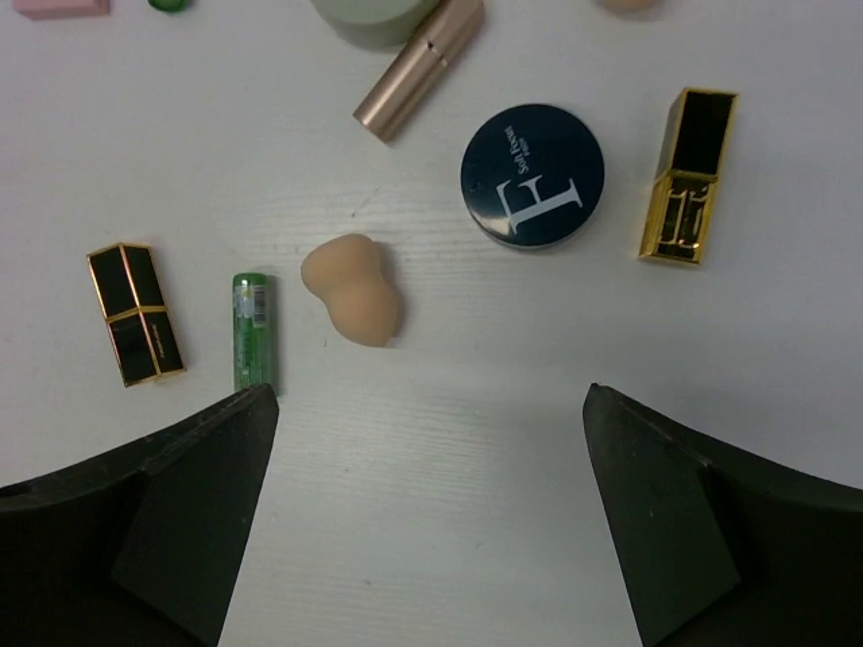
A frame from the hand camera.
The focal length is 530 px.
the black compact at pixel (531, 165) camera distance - 23 centimeters
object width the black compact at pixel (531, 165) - 6 centimeters
